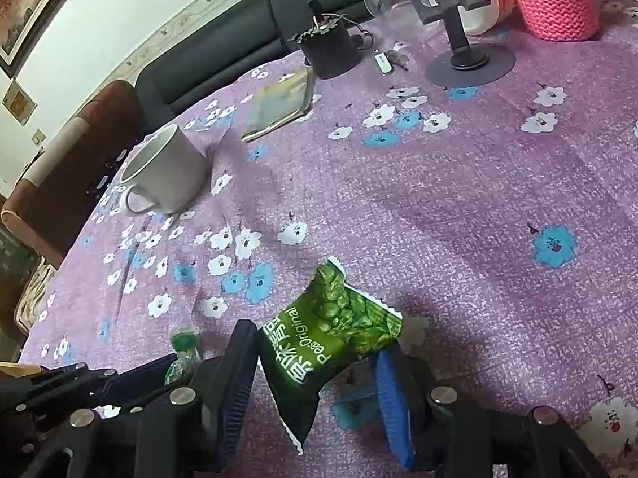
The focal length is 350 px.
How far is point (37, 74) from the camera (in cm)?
151.9
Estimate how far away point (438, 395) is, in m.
0.077
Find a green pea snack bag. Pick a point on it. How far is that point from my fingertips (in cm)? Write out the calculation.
Where the fingertips would meet: at (316, 333), depth ≈ 12.9 cm
Green pea snack bag: at (330, 338), depth ≈ 10.2 cm
Forward = object depth - fingertip depth = 10.2 - 12.9 = -2.7 cm
Right of the fingertips ≈ 0.4 cm
Down from the fingertips ≈ -0.6 cm
Straight-line distance = √(forward² + right² + down²) = √((-2.7)² + 0.4² + (-0.6)²) = 2.8 cm
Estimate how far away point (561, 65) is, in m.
0.190
